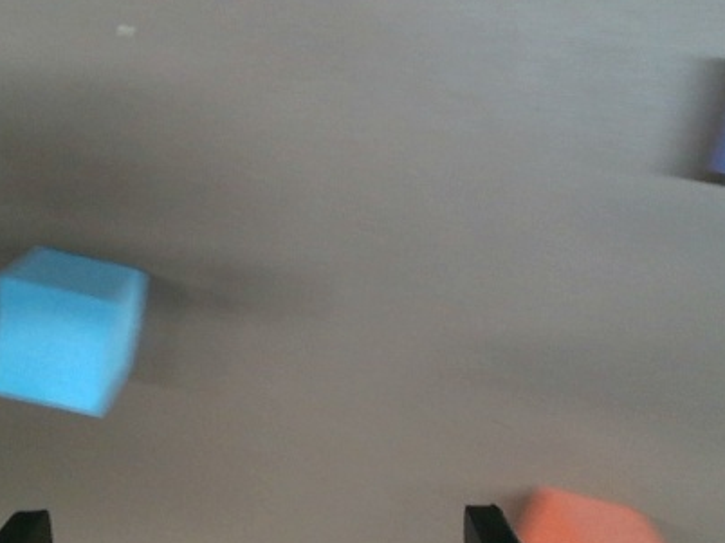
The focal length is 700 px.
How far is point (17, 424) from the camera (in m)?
0.422
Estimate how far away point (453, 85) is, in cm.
36.2
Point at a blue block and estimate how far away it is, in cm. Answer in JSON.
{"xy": [67, 309], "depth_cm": 34.2}
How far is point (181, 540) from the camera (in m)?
0.443
